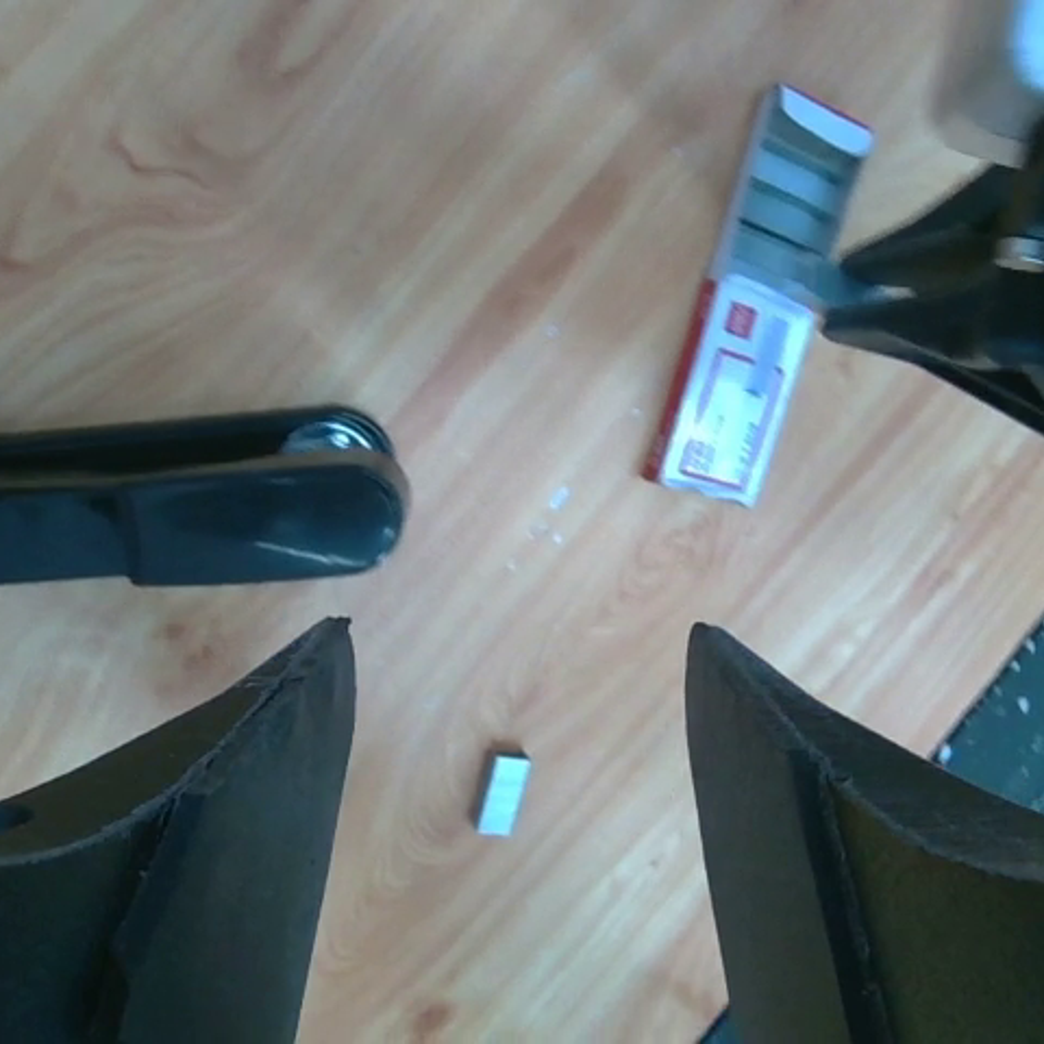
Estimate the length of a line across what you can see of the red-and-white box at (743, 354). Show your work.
True size ≈ 12.8 cm
Edge pixels: (700, 490), (824, 105)
Size in pixels = √((824 − 700)² + (490 − 105)²) = 404 px
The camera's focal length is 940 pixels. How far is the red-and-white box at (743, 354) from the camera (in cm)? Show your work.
Distance from the camera = focal length × true size / size in pixels = 940 × 12.8 / 404 = 29.8 cm
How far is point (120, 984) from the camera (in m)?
0.061
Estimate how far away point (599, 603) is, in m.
0.325
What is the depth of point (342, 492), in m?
0.215
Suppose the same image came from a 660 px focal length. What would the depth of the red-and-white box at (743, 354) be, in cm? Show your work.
Distance from the camera = focal length × true size / size in pixels = 660 × 12.8 / 404 = 20.9 cm
